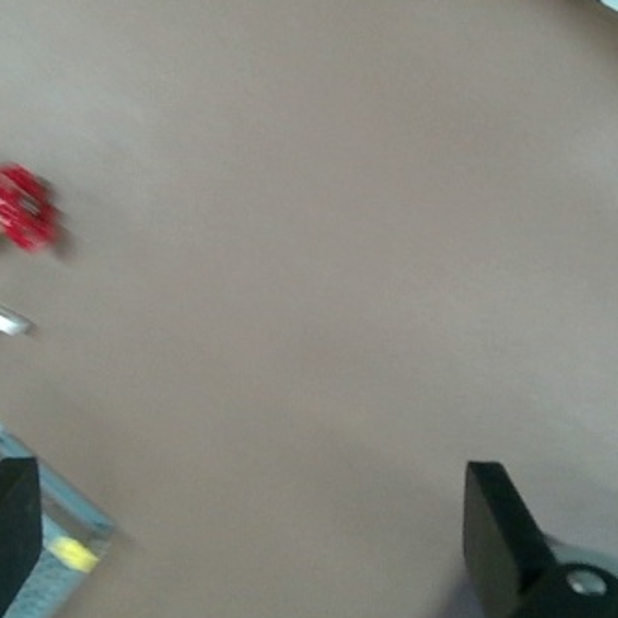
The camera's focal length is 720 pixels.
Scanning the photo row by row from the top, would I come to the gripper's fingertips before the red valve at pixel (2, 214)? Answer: Nope.
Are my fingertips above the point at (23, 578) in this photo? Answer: Yep.
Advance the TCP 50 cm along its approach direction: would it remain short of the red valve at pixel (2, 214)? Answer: Nope.
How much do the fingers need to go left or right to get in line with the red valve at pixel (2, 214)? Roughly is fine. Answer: Roughly 15 cm to the left for the red valve at pixel (2, 214).
